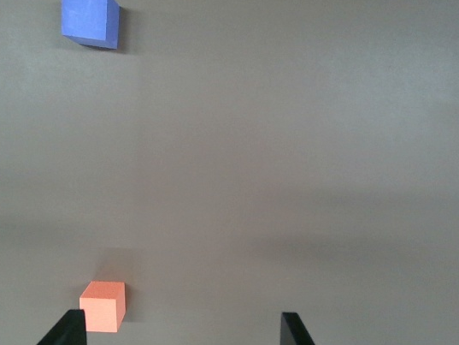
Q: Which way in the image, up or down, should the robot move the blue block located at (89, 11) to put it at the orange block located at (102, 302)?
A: down
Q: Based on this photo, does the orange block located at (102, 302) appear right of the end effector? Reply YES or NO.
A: NO
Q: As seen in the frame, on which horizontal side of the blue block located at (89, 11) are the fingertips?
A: right
